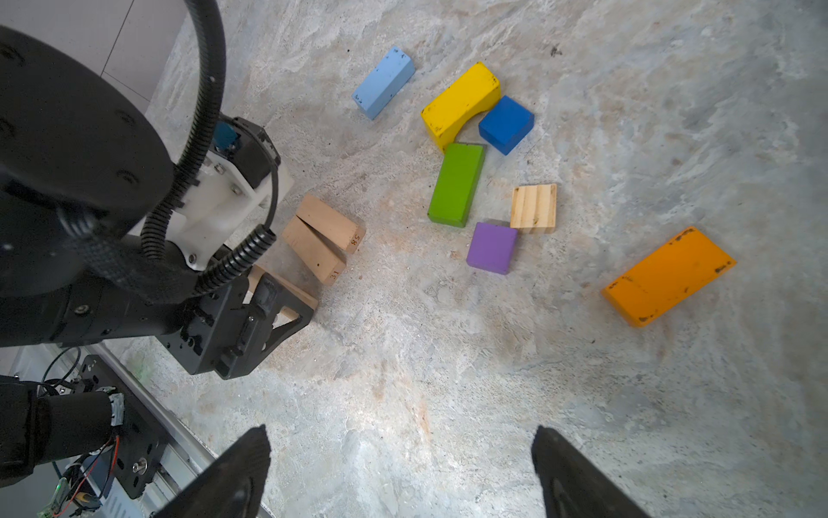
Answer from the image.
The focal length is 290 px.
### Treating the image as a 2D array with row 0 at the bottom, is the purple cube at (493, 240) in a lower-numbered row than the dark-blue cube at (507, 123)?
yes

### Tearing strips off a print of this image starting at its top, which of the dark-blue cube at (507, 123) or the purple cube at (493, 240) is torn away first?
the dark-blue cube

